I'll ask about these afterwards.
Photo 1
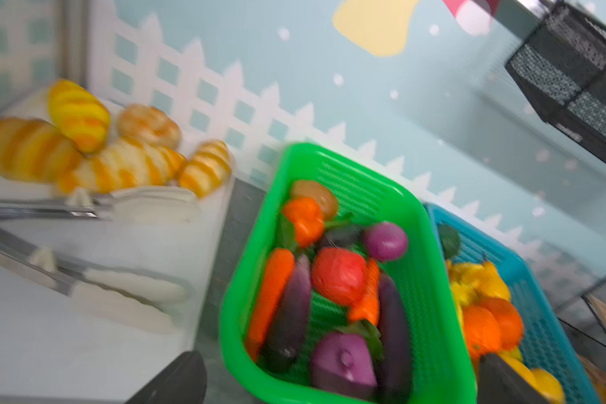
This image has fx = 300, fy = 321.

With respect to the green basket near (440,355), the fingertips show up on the left side of the frame.
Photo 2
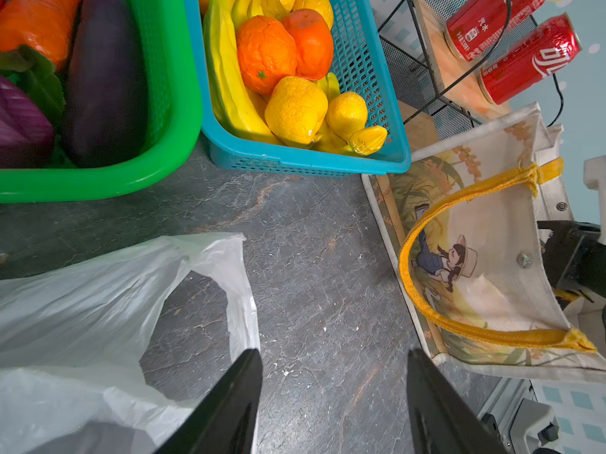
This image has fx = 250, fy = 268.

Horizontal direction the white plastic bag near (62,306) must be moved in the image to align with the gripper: right.
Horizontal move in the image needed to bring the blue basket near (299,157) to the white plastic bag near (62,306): left.
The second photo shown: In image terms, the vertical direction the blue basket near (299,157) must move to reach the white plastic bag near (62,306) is down.
